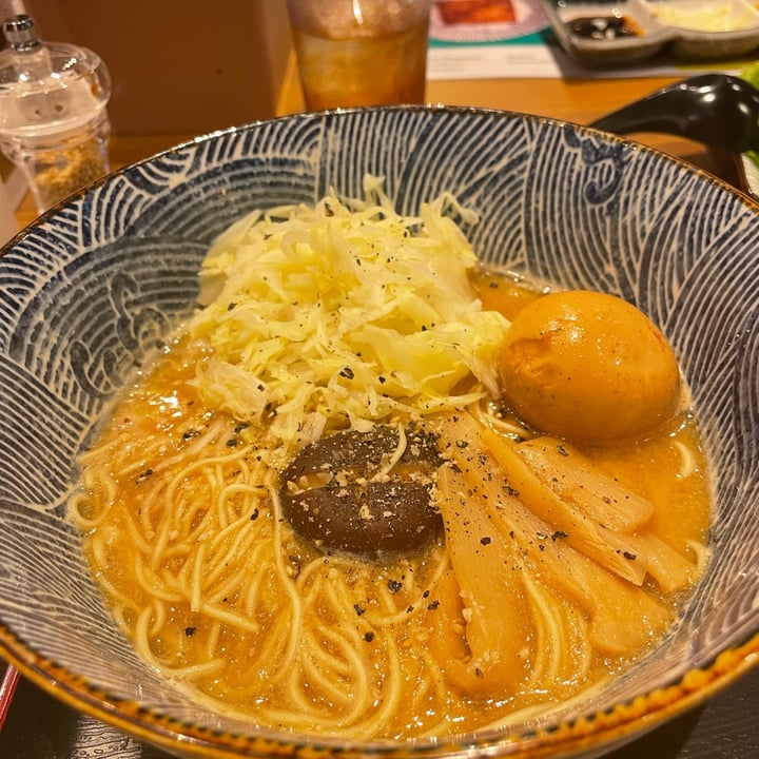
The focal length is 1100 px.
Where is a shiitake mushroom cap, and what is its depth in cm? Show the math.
Location: (364, 492)
Edges: (281, 501), (431, 484)
Size in pixels = √((431 - 281)² + (501 - 484)²) = 151 px
Physical size ≈ 3.9 cm
Depth = focal length · physical size / size in pixels = 1100 · 3.9 / 151 = 28.4 cm
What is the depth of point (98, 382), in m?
0.324
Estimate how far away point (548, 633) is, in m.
0.264
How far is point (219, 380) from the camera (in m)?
0.324
